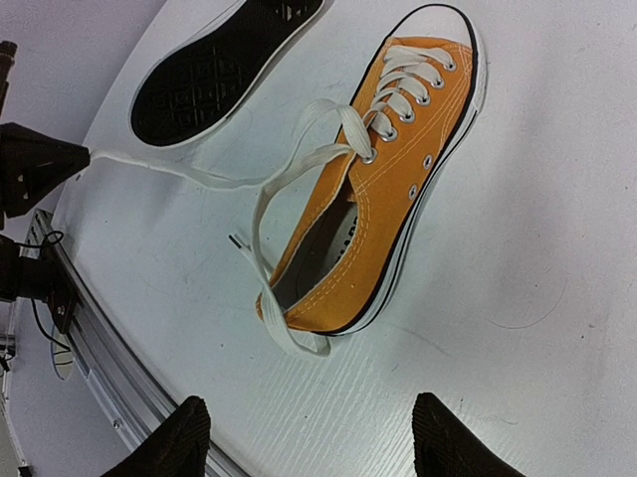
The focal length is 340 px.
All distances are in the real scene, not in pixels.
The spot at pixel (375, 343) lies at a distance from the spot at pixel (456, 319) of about 5 cm.
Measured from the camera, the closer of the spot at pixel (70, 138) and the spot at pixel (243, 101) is the spot at pixel (243, 101).
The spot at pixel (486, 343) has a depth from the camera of 18 cm.
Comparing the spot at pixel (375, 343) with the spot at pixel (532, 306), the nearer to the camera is the spot at pixel (532, 306).
